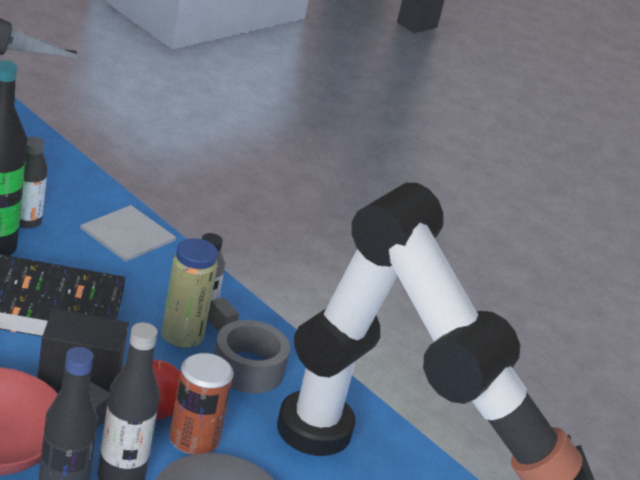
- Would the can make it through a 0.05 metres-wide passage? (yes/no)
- no
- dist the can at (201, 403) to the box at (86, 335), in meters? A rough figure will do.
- 0.2 metres
